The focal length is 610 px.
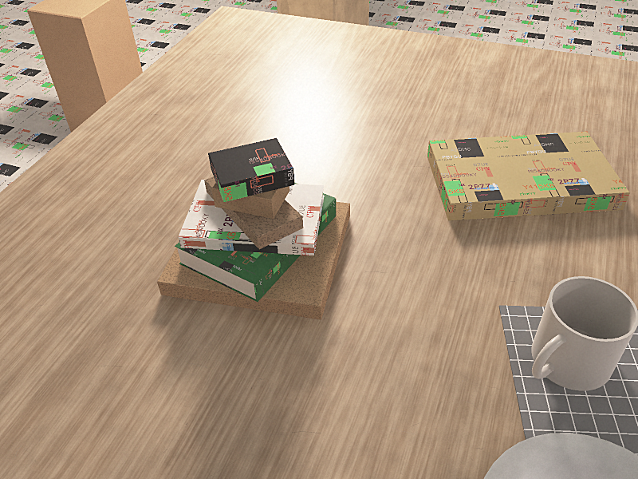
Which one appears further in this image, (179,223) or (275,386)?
(179,223)

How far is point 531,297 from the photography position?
77.7cm

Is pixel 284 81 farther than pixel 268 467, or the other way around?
pixel 284 81

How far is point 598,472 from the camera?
0.596 meters

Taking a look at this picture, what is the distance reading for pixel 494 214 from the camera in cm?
88.4

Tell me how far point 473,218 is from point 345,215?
189 mm

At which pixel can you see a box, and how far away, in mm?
(524, 176), 906 mm

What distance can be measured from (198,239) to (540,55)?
2.842ft

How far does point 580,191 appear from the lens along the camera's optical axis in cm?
87.7

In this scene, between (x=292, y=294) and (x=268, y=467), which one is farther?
(x=292, y=294)

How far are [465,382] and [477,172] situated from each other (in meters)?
0.356

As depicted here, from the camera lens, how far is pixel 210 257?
76.1 centimetres

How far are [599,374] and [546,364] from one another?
5.4 cm

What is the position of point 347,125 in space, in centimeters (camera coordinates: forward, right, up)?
(107.8, 5.0, 20.2)

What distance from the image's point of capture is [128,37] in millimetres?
2576

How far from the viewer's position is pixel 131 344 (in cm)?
74.0

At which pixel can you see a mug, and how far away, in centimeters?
[587, 317], 71.2 centimeters

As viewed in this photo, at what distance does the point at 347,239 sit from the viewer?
0.865 meters

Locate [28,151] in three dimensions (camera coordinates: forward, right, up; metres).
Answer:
(2.656, -1.273, 0.386)
